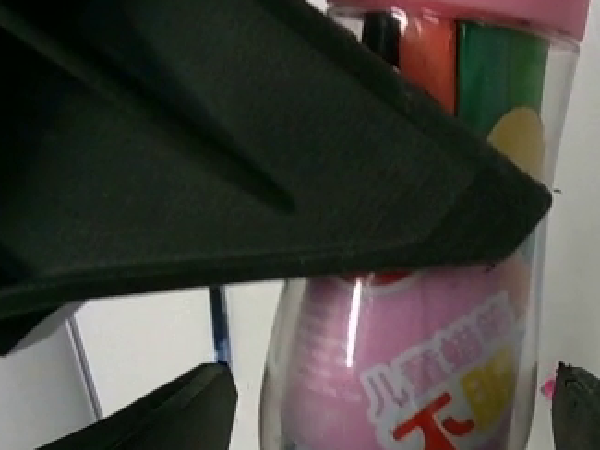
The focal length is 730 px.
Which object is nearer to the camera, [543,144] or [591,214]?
[543,144]

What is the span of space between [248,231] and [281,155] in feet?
0.038

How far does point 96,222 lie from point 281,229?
0.026 m

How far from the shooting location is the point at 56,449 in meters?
0.103

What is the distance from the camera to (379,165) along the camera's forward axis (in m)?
0.101

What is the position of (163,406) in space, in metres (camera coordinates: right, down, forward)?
(-0.022, 0.030, 0.120)

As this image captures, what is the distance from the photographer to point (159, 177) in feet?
0.348

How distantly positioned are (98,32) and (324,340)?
0.054m

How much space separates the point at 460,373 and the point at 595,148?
271 mm

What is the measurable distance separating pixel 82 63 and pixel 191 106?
0.014 meters

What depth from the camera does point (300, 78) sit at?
0.101 meters

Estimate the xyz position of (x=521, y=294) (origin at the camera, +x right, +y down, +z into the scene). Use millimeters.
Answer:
(37, 11, 116)

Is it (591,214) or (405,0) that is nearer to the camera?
(405,0)

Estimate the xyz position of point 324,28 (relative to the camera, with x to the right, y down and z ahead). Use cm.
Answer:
(0.3, -2.6, 9.8)

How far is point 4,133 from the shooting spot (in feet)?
0.358

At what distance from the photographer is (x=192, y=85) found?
0.104 meters

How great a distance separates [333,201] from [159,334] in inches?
20.88

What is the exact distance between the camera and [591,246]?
0.349 m

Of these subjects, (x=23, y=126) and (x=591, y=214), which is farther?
(x=591, y=214)

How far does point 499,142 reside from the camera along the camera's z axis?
0.356 ft

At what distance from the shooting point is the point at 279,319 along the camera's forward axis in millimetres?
127
